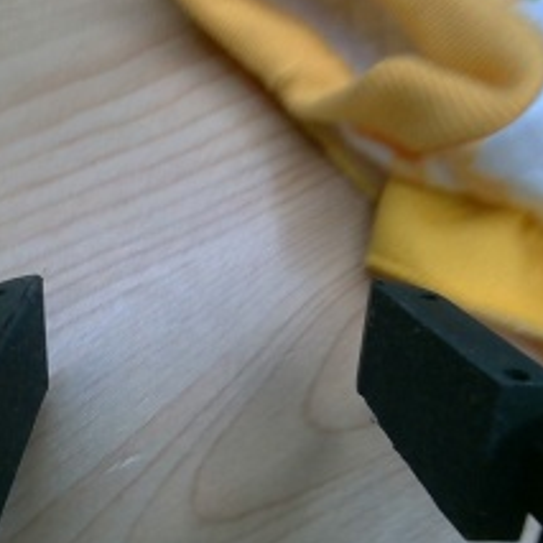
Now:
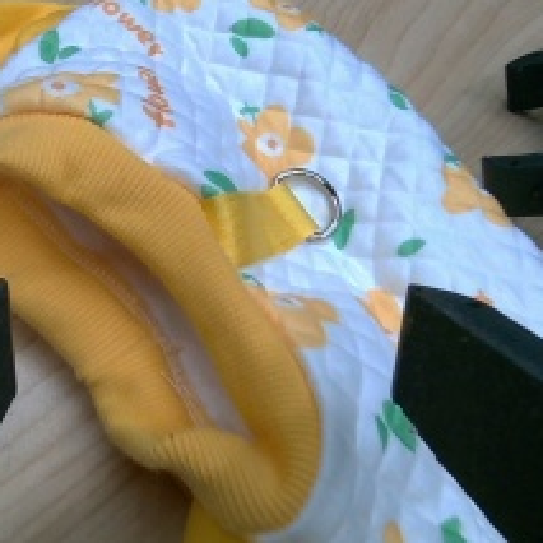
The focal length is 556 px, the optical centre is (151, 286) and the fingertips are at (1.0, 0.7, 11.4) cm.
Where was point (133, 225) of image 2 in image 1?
out of view
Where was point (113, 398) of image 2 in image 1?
[304, 90]
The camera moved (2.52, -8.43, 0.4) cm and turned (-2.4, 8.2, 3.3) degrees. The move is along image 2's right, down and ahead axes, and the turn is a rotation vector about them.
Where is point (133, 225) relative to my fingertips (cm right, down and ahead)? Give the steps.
Same point in image 1: out of view, so can't triangulate
Depth by eye ≈ 12.5 cm
Right of the camera = (x - centre x) · depth / focal length = (133 - 151) · 12.5 / 556 = -0.4 cm
Down from the camera = (y - centre y) · depth / focal length = (225 - 286) · 12.5 / 556 = -1.4 cm
Offset = (right, down, depth) - fingertips = (-0.4, -1.4, 12.5) - (1.0, 0.7, 11.4) = (-1.4, -2.1, 1.1) cm
Would closing now pinch that exact spot? no
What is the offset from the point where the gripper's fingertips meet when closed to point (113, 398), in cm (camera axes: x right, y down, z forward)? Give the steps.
Same point in image 1: (304, 90)
Lens distortion: small
With the camera's turn undone = (304, 90) rotated by (2.4, -8.2, -3.3) degrees = (211, 63)
Parallax in y = 63 - 398 = -335 px
Pixels from centre = 63 - 286 = -223 px
Depth = (focal length · move down - pixels from centre · move ahead) / parallax = (556 · (-8.43) - (-223) · 0.4) / (-335) = (-4687.08 - (-89.2)) / (-335) = -4597.88 / (-335) = 13.7 cm
Right of the camera = (x - centre x) · depth / focal length = (113 - 151) · 13.7 / 556 = -0.9 cm
Down from the camera = (y - centre y) · depth / focal length = (398 - 286) · 13.7 / 556 = 2.8 cm
Offset = (right, down, depth) - fingertips = (-0.9, 2.8, 13.7) - (1.0, 0.7, 11.4) = (-1.9, 2.1, 2.3) cm
Would closing now pinch that exact spot? no
